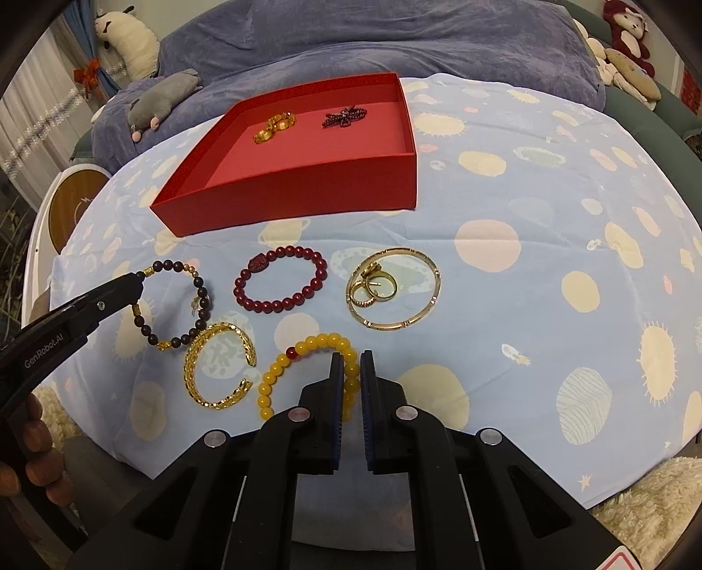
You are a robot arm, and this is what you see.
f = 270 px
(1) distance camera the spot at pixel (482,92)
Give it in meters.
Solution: 0.312 meters.
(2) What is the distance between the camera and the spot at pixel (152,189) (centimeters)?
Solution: 32.8 centimeters.
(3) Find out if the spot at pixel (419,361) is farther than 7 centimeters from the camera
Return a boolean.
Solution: True
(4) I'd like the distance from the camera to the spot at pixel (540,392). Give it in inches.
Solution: 4.7 inches.
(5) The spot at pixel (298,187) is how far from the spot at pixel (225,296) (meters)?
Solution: 0.098 meters.
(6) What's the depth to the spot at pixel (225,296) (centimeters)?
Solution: 19.1 centimeters.
